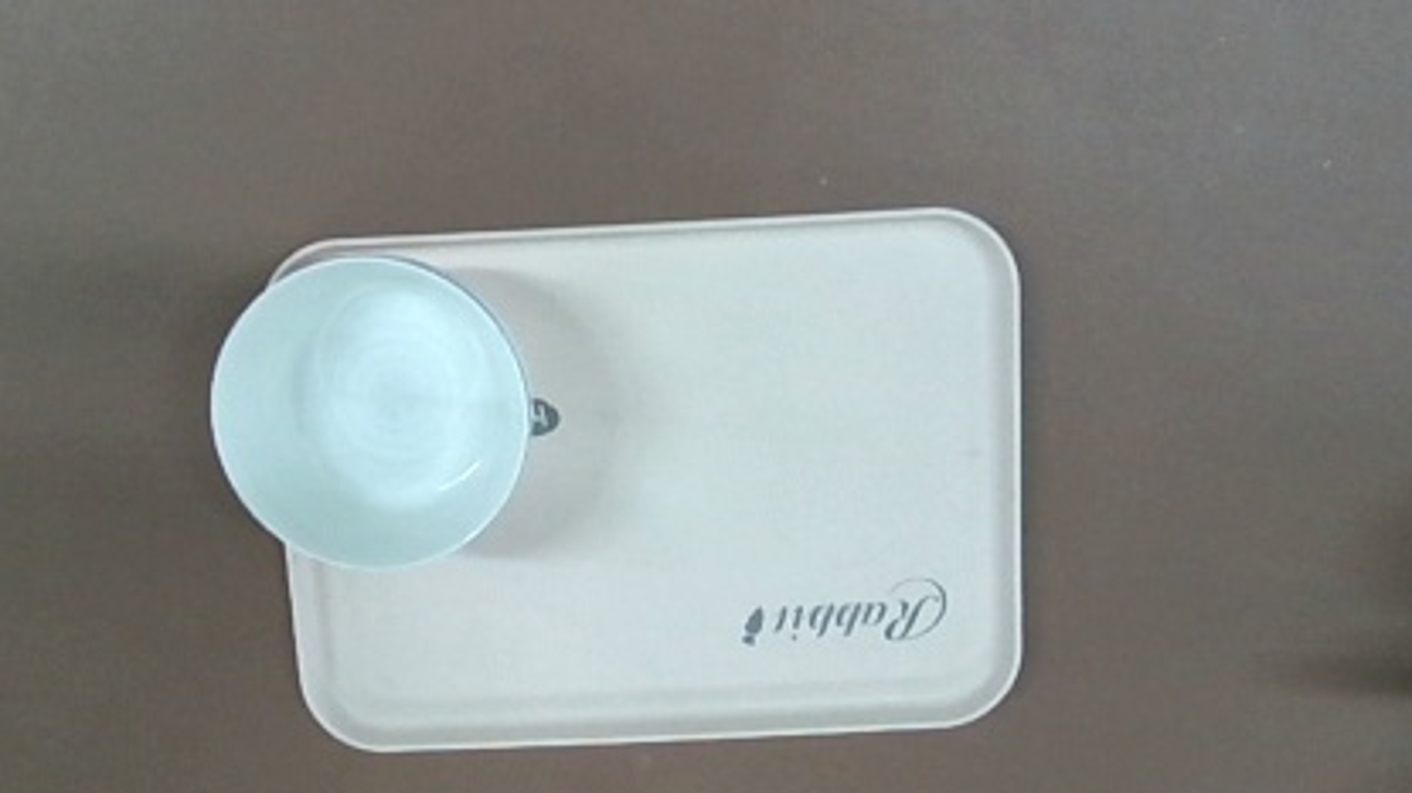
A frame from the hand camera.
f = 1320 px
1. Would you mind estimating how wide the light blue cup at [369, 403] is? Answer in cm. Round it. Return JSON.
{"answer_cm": 12}
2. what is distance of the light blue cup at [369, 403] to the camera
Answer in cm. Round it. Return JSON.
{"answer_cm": 54}
